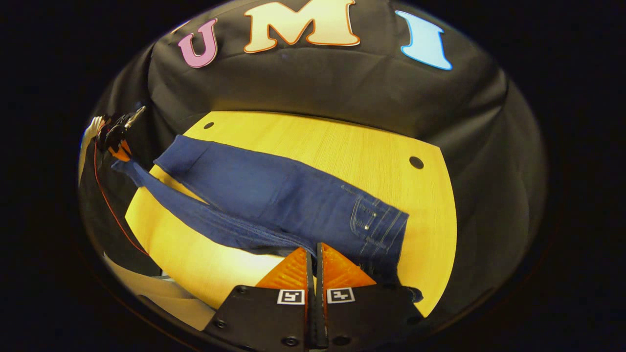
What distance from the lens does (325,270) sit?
10.4 cm

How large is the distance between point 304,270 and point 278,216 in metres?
0.217

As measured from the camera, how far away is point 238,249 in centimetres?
27.4

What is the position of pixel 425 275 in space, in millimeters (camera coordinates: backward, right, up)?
(-221, 252, -243)

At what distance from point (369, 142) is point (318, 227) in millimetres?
337

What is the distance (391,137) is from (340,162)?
0.235m

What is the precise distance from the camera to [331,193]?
35.1 cm

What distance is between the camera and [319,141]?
467 millimetres

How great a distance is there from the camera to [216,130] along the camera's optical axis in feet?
1.740

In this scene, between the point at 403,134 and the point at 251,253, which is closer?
the point at 251,253

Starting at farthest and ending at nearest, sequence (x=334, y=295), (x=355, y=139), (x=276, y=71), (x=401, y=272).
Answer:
(x=355, y=139), (x=276, y=71), (x=401, y=272), (x=334, y=295)

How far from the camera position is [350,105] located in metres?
0.424

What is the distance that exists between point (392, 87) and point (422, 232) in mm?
410

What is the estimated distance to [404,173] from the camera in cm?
38.8

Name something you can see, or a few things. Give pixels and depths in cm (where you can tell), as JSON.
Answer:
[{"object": "jeans", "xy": [274, 195]}, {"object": "wooden table", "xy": [342, 146], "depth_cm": 45.1}]

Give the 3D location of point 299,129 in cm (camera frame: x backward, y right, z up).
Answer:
(-50.5, -4.8, 19.2)

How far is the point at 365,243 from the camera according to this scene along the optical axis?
28.1 cm
